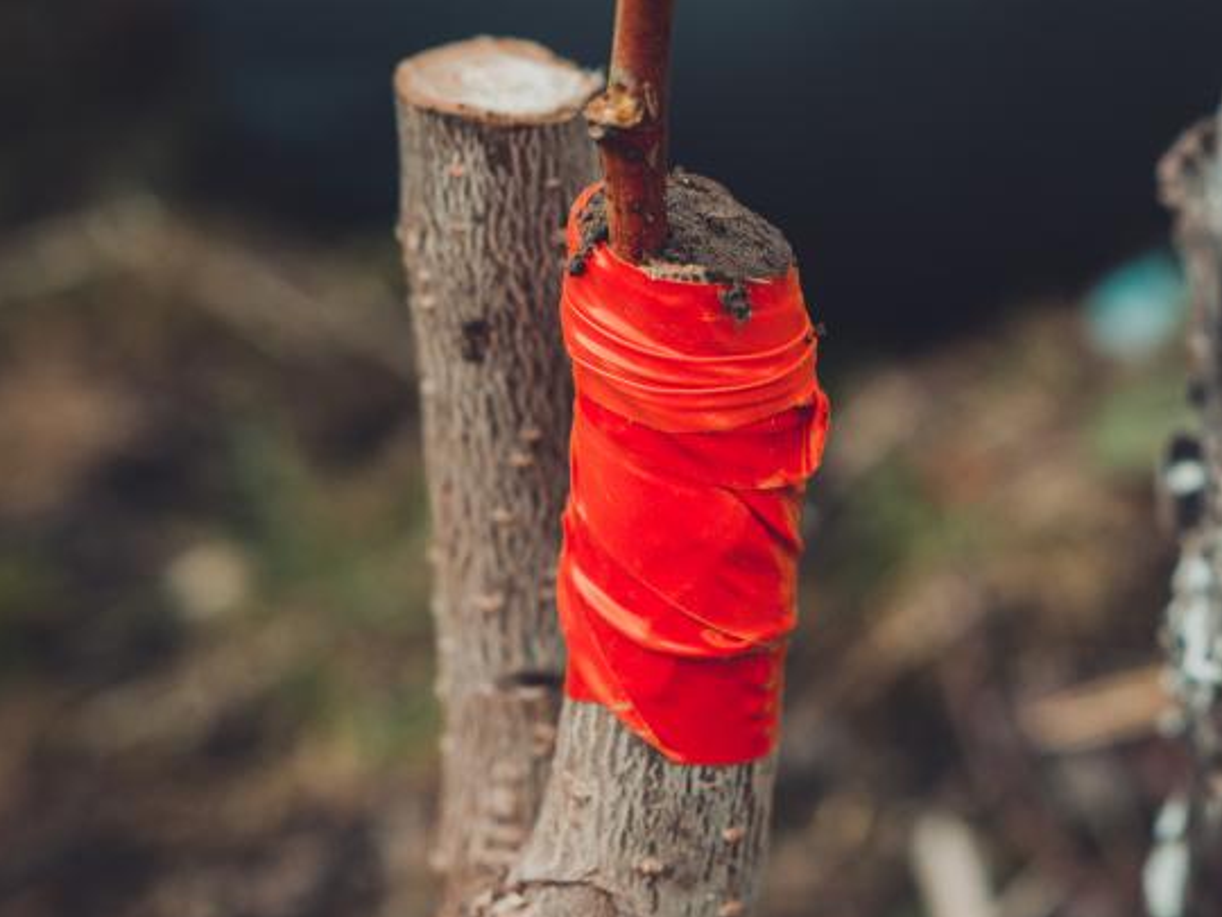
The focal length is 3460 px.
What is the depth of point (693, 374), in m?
0.35
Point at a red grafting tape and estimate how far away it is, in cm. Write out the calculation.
Position in the image: (684, 496)
Edge pixels: (591, 189), (689, 764)
Apparent size = sqrt((689 - 591)**2 + (764 - 189)**2) = 583 px
Physical size ~ 6.1 cm
Depth = focal length * physical size / apparent size = 3460 * 6.1 / 583 = 36.2 cm
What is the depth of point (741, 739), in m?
0.38
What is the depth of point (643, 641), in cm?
36.6
